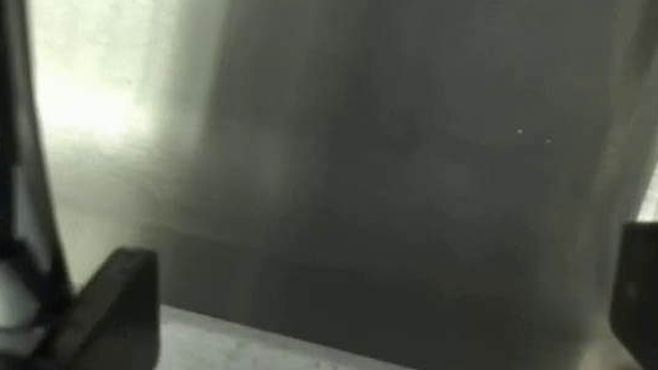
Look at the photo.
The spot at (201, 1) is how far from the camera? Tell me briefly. About 38 cm from the camera.
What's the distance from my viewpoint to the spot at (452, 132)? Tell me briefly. Approximately 40 cm.
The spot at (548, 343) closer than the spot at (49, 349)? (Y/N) N.
